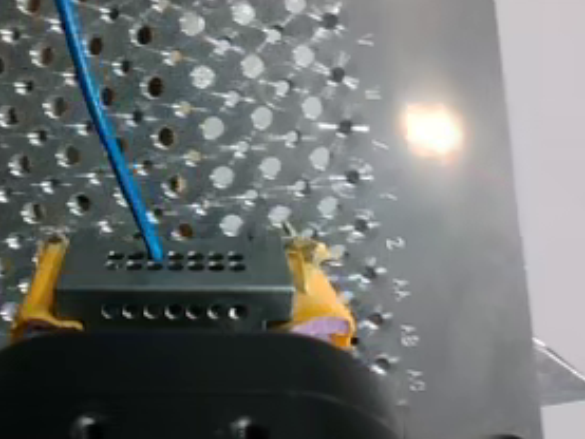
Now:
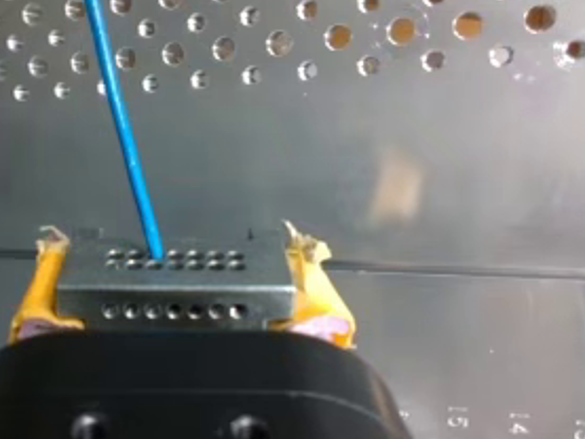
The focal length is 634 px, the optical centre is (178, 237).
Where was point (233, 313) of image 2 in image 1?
moved
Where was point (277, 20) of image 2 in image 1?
out of view
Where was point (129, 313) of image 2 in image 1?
moved
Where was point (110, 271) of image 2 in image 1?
moved
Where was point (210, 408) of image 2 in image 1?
on the gripper
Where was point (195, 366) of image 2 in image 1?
on the gripper
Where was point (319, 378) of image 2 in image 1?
on the gripper
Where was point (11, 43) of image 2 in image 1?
out of view
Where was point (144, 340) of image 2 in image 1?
on the gripper
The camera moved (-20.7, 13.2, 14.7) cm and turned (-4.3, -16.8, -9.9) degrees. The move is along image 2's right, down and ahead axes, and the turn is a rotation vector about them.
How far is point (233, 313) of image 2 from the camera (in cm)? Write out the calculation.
Same point in image 1: it moved, so can't triangulate
Estimated depth ~ 11.2 cm
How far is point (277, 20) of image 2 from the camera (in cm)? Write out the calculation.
Same point in image 1: out of view, so can't triangulate
Estimated depth ~ 22.6 cm
